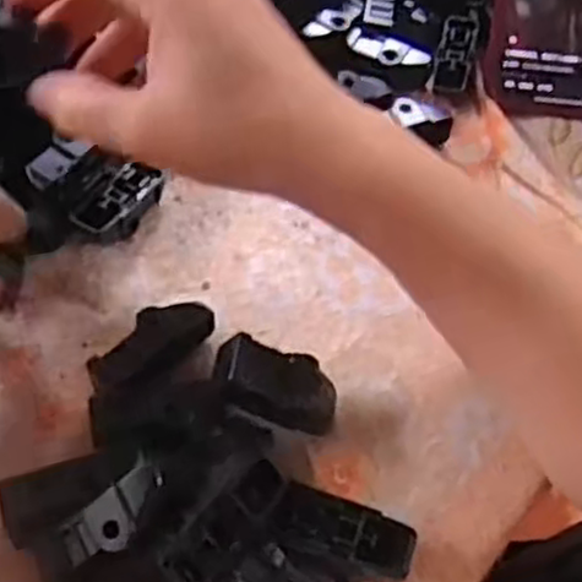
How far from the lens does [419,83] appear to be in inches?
16.44

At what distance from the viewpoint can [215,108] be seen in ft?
0.871

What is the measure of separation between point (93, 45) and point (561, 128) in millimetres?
229

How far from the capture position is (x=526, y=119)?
41.7cm

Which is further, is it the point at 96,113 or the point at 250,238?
the point at 250,238

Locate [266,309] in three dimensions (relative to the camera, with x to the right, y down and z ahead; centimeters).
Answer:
(-1.0, 0.7, 35.5)

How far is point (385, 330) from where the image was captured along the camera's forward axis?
1.160 feet

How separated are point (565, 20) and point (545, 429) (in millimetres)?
204

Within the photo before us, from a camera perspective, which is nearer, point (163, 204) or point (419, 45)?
point (163, 204)

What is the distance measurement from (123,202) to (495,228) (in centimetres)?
15.8

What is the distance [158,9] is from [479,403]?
0.614ft

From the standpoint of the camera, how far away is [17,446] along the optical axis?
0.320m

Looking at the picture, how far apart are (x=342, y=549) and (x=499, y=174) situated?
0.196m

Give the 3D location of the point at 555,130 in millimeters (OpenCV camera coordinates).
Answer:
(130, -79, 416)

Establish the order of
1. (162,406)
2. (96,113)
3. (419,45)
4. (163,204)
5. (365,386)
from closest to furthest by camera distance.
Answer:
(96,113), (162,406), (365,386), (163,204), (419,45)

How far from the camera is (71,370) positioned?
1.103 feet

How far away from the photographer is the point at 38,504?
28.8cm

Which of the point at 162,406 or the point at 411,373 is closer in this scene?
the point at 162,406

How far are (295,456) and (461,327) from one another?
7.8 cm

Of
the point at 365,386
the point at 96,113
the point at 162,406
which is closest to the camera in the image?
the point at 96,113

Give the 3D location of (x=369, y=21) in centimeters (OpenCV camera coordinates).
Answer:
(4.0, -13.6, 42.5)

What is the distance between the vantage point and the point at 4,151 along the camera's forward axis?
1.158 ft

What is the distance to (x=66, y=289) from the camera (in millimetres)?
354
